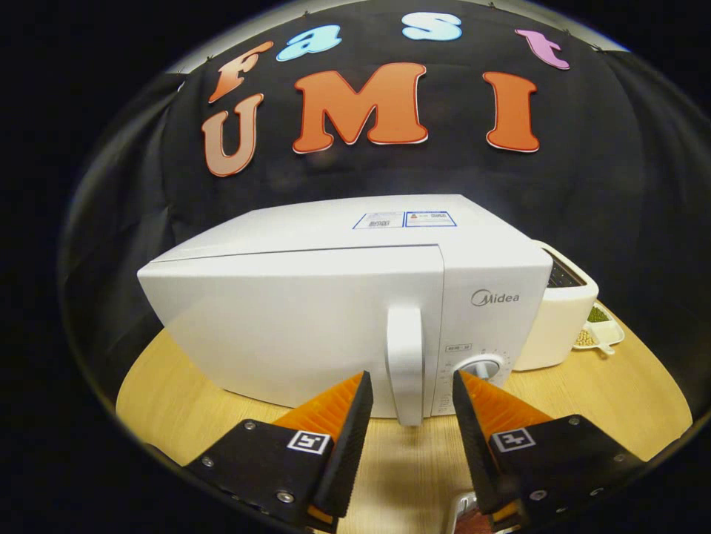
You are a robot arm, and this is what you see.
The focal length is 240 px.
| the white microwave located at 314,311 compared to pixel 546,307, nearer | The white microwave located at 314,311 |
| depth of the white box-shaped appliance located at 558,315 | 8 inches |
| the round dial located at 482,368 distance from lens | 6 inches |
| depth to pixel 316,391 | 8 inches |
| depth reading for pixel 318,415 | 4 inches |
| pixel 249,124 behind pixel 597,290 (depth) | 15 inches |
